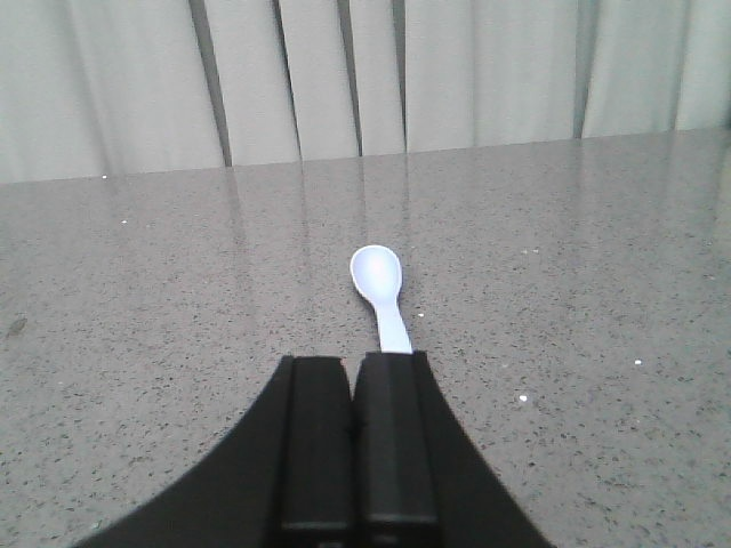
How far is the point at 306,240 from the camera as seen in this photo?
1.647 ft

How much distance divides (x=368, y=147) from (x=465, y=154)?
12.8 cm

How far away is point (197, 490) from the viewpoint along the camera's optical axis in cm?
7.0

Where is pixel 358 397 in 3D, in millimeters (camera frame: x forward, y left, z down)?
(94, -1, 24)

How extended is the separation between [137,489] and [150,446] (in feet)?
0.085

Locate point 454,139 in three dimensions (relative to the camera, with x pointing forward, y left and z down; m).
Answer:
(0.755, -0.137, -0.150)

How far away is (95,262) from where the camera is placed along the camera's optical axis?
1.621 feet

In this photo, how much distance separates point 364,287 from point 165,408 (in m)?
0.148

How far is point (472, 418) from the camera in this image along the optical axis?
0.908 ft

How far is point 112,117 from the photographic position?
0.747m

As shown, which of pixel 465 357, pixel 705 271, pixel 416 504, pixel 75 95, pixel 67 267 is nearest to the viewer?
pixel 416 504

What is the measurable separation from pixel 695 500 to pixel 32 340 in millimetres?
383

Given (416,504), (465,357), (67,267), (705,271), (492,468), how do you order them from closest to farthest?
(416,504), (492,468), (465,357), (705,271), (67,267)

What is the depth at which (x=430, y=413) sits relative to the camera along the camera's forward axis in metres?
0.090

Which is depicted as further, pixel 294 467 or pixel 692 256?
pixel 692 256

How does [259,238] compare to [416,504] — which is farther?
[259,238]

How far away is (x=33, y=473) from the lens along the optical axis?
0.873 ft

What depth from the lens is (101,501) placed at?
0.247 meters

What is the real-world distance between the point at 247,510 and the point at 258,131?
710 millimetres

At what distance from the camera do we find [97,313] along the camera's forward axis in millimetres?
406

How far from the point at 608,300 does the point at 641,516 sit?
0.173 m

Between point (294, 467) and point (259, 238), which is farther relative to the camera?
point (259, 238)

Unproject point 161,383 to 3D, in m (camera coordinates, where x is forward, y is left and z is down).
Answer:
(0.322, 0.108, 0.075)
